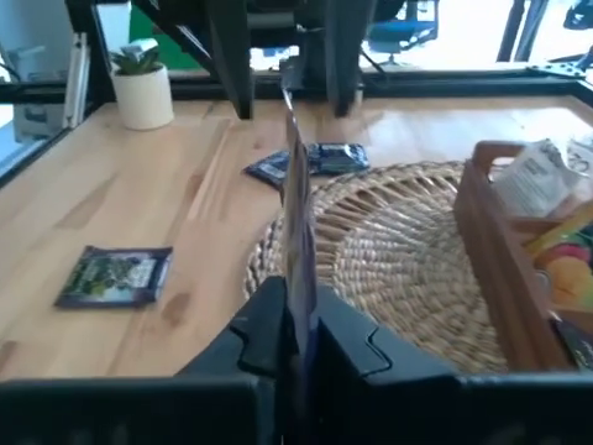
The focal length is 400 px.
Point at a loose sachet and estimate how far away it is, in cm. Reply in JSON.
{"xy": [117, 275], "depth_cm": 31.2}
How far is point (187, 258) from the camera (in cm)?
32.8
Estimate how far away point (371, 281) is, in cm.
29.1
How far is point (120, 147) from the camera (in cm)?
51.7
